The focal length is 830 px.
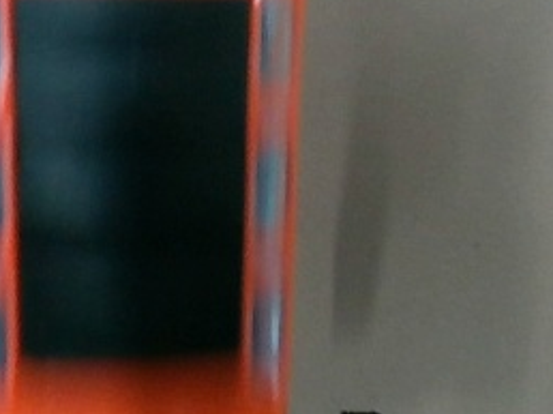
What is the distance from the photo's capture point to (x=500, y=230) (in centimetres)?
16.6

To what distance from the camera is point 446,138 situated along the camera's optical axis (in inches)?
6.24

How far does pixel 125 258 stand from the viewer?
114 mm

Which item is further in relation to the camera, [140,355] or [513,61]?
[513,61]

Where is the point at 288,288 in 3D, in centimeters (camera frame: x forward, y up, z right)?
(15.2, -1.4, 0.2)

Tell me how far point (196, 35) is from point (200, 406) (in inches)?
2.07

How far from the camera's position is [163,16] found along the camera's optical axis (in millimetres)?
107

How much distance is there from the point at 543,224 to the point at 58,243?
0.10 metres

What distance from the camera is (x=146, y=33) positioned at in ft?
0.35

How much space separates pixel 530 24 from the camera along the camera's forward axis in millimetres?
157

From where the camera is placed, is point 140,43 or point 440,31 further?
point 440,31

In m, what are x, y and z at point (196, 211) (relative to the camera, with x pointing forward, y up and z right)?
(0.115, -0.001, -0.011)

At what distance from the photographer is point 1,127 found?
0.11 m

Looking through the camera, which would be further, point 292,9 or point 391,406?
point 391,406

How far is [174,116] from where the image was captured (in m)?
0.11

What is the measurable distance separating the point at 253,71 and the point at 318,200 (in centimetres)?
4.6

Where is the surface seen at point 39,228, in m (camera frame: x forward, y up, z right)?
(0.111, -0.003, -0.032)

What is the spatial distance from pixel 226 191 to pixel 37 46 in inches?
1.29

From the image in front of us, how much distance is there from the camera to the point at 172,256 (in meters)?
0.12

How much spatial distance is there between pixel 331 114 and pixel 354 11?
19 millimetres
